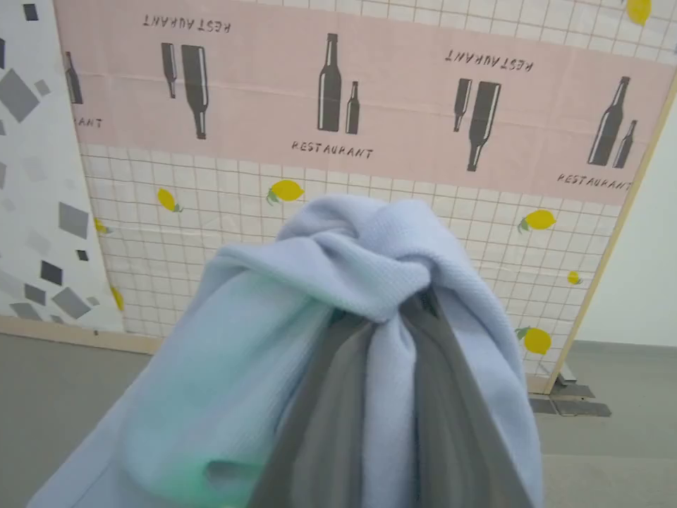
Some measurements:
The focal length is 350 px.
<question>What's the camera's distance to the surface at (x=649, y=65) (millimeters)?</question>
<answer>564 mm</answer>
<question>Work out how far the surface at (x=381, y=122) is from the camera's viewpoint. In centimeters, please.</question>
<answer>66.9 cm</answer>
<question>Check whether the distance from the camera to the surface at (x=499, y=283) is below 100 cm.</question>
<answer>yes</answer>
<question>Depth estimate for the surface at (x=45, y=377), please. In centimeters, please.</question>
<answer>95.4 cm</answer>
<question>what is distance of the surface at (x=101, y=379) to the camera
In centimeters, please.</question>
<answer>95.7 cm</answer>
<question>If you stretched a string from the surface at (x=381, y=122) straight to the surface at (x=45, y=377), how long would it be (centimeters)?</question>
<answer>105.6 cm</answer>
